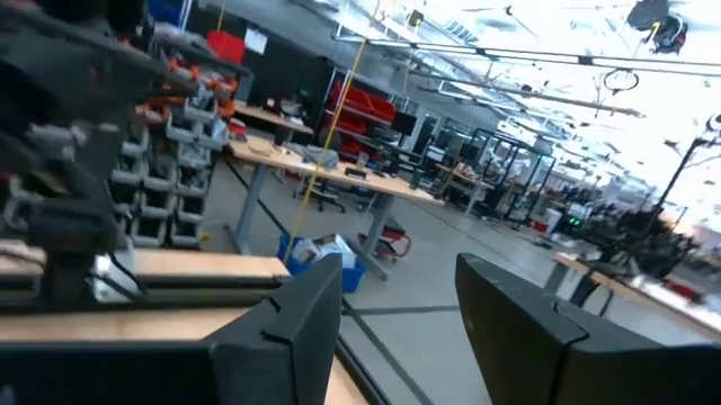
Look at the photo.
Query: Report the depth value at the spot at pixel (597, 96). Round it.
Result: 483 centimetres
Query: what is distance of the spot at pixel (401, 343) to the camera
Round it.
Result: 225 centimetres
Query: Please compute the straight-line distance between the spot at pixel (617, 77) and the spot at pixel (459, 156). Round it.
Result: 224 centimetres
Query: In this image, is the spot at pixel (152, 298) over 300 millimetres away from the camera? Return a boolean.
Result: true
